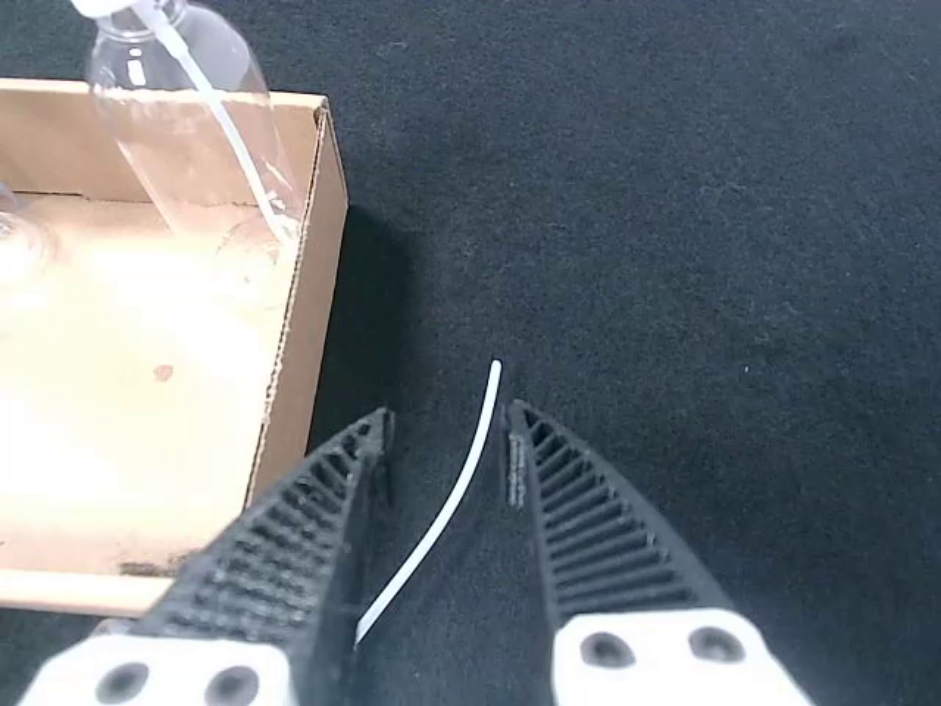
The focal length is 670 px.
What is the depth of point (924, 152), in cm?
25.3
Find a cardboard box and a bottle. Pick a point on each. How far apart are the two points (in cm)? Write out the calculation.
Cardboard box: pixel (158, 400), depth ≈ 21.8 cm
Bottle: pixel (174, 77), depth ≈ 15.2 cm
Gap in the image plane ≈ 8.6 cm
Depth gap = 21.8 − 15.2 = 6.6 cm
Distance = √(gap in the image plane² + depth gap²) = √(8.6² + 6.6²) = 10.8 cm
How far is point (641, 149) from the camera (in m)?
0.258
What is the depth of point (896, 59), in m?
0.275
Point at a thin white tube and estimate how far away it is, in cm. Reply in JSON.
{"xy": [422, 547], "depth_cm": 19.5}
